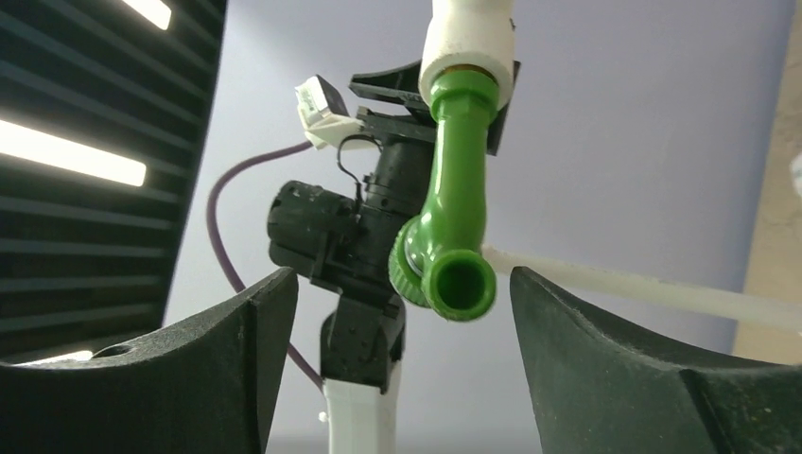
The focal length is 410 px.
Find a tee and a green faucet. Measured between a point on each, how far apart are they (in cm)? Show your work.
Tee: at (469, 38), depth ≈ 15.4 cm
Green faucet: at (457, 218), depth ≈ 13.7 cm
Gap across the image ≈ 6.9 cm
Depth gap = 15.4 − 13.7 = 1.7 cm
Straight-line distance = √(gap across the image² + depth gap²) = √(6.9² + 1.7²) = 7.1 cm
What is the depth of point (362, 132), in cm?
34.4
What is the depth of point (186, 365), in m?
0.07
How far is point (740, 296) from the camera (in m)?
0.38
